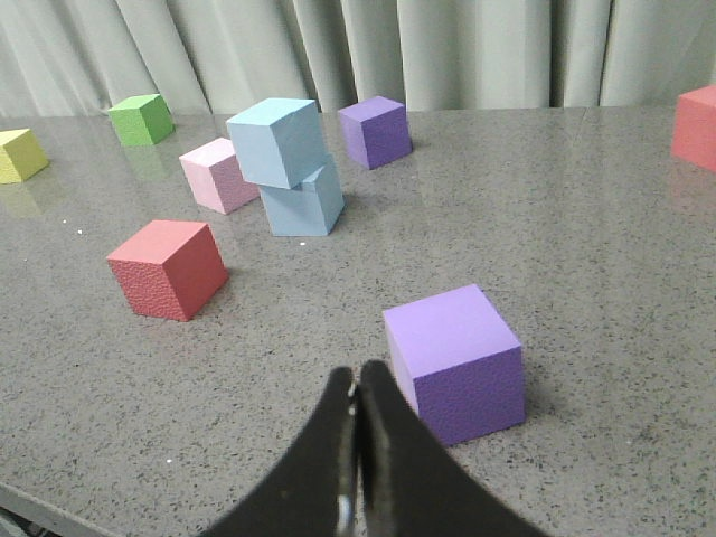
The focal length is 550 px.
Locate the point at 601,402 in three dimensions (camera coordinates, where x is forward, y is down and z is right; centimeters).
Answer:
(32.5, 8.6, 14.4)

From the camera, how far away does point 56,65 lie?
1045 mm

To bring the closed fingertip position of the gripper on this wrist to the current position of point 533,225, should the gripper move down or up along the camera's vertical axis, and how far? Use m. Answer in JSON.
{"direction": "up", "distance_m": 0.059}

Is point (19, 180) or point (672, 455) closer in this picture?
point (672, 455)

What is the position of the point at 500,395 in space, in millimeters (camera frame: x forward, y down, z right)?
(306, 77, 81)

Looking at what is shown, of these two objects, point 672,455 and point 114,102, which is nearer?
point 672,455

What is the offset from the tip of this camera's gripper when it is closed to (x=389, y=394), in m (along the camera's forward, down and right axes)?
(-0.019, -0.007, 0.003)

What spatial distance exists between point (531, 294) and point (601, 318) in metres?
0.051

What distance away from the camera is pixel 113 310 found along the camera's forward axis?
499 mm

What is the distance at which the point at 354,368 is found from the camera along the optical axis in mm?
384

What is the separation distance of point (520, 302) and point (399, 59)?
51.5cm

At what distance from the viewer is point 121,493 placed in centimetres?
33.3

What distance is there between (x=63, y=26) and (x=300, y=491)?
1.133 m

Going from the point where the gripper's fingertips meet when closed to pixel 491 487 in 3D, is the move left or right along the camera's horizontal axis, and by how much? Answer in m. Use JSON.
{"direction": "right", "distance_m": 0.069}

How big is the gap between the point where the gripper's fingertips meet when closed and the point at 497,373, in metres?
0.197

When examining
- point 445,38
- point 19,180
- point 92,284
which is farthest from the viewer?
point 19,180

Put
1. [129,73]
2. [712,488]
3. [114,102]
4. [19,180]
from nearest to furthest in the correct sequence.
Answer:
[712,488], [19,180], [129,73], [114,102]

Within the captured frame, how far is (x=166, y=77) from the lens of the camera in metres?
0.934

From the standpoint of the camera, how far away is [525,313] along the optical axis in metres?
0.398

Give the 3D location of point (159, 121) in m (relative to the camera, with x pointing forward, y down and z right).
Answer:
(0.875, -0.212, -0.308)

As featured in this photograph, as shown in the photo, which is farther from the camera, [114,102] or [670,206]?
[114,102]

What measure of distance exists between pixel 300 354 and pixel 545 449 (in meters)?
0.179

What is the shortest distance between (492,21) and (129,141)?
22.39 inches

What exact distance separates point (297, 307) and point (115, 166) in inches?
19.81

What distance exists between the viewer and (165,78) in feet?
3.072

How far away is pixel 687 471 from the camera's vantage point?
0.922 feet

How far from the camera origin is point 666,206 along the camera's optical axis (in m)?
0.478
